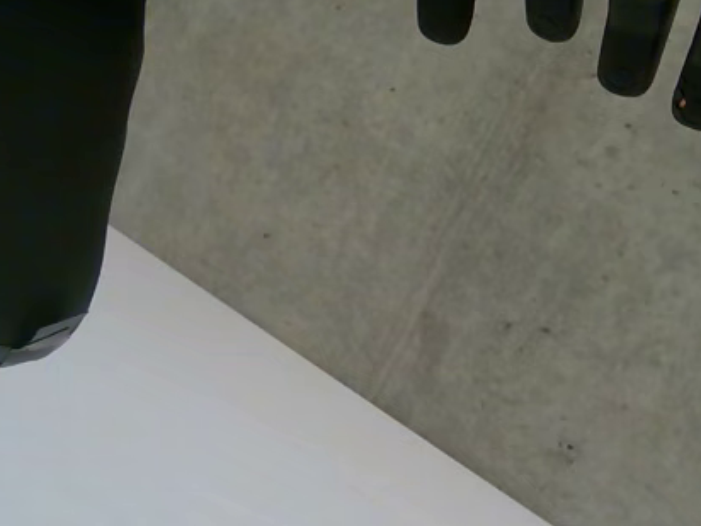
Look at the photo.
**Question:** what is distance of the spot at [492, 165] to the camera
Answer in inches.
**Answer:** 27.1

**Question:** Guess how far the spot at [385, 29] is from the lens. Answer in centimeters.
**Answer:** 75.0

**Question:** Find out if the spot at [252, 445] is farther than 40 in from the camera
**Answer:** Nope

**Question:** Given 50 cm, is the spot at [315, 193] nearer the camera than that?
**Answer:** Nope

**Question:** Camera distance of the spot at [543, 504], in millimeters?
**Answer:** 653

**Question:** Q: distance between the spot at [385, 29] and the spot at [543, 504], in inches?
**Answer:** 21.1

